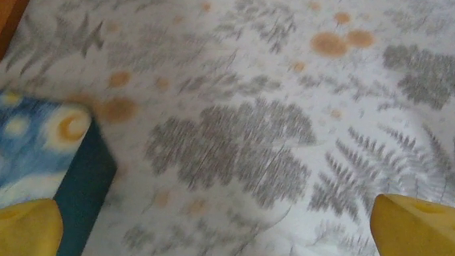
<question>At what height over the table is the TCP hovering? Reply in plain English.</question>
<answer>The tips are 159 millimetres up.</answer>
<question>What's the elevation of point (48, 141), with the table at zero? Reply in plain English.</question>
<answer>Its height is 75 millimetres.</answer>
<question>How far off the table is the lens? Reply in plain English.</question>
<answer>The camera is at 255 millimetres.</answer>
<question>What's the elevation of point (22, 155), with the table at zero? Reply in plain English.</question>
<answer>Its height is 75 millimetres.</answer>
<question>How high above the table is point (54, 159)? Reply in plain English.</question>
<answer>It's 75 millimetres up.</answer>
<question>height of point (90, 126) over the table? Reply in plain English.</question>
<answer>It's 73 millimetres up.</answer>
